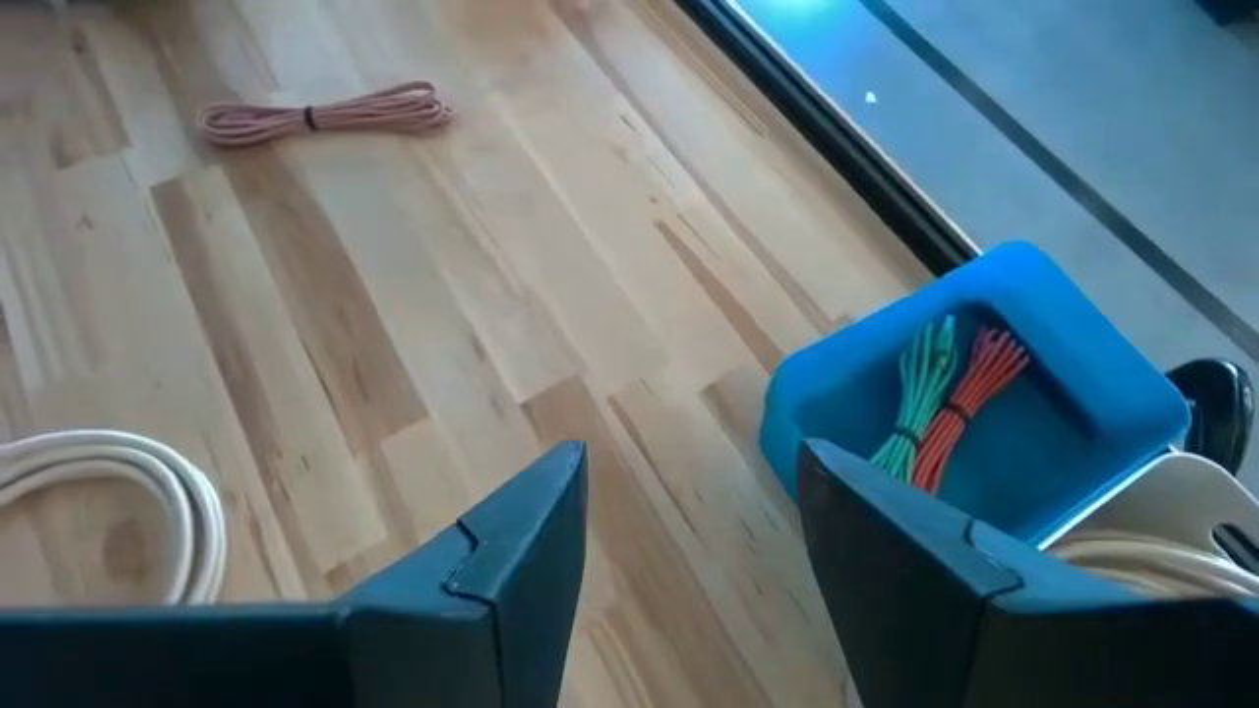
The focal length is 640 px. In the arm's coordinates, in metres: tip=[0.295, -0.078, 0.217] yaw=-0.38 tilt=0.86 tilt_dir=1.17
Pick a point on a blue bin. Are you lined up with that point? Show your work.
Blue bin: pixel (1059, 441)
Where the gripper would land if lowered straight down: (647, 622)
Gap right in the picture ≈ 0.239 m
Gap up in the picture ≈ 0.100 m
Picture right, in the arm's axes = (cos(yaw), sin(yaw)) = (cos(-0.38), sin(-0.38)) = (0.929, -0.371)
Picture up, in the arm's axes = (-sin(yaw), cos(yaw)) = (0.371, 0.929)
Move = gap right × picture right + gap up × picture up = 0.239 × (0.929, -0.371) + 0.100 × (0.371, 0.929) = (0.259, 0.004) m
Target = tip + move = (0.295, -0.078) + (0.259, 0.004) = (0.554, -0.074) m
Length of the move = √(0.259² + 0.004²) = 0.259 m
Lined up (within 0.02 m)? 0.259 ≥ 0.02, so no
